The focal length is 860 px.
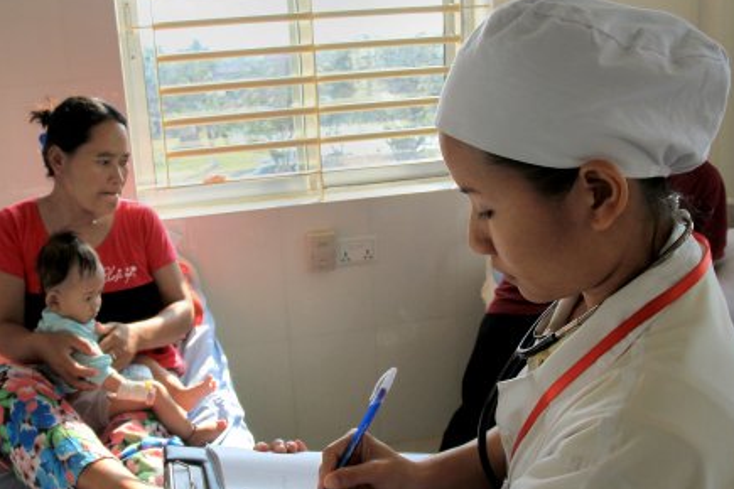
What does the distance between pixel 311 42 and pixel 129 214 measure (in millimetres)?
907

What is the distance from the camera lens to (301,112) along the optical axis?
2.74 metres

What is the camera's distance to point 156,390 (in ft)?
5.93

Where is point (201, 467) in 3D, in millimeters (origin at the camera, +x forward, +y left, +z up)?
(1138, 222, -301)

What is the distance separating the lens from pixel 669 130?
2.84ft

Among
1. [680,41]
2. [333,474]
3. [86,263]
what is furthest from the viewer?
[86,263]

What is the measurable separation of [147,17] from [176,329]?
3.66 feet

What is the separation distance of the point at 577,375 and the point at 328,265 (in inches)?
75.3

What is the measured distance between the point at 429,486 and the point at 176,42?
192cm

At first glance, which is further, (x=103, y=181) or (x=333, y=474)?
(x=103, y=181)

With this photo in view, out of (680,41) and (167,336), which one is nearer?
(680,41)

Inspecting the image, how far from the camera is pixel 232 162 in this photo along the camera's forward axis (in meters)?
2.84

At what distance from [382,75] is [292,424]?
1.20 meters

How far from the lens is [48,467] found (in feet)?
5.10

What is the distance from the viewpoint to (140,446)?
1.68m

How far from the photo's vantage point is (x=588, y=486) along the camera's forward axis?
774 millimetres

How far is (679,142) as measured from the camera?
881mm

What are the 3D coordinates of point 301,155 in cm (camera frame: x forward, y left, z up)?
(288, 22, 30)

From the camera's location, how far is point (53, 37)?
250 centimetres

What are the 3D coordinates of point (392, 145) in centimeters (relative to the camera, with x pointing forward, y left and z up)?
(298, -9, 34)

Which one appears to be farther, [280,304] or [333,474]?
[280,304]

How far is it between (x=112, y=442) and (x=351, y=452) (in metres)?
0.77

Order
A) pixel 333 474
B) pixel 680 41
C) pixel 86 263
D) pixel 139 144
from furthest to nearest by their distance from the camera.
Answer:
pixel 139 144 > pixel 86 263 > pixel 333 474 > pixel 680 41
